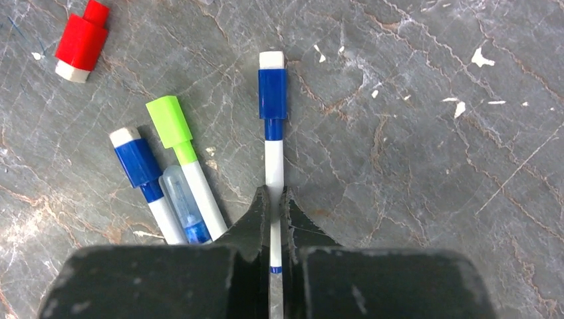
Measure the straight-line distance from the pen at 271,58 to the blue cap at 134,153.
8.3 cm
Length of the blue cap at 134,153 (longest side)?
4.0 cm
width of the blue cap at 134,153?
1.6 cm
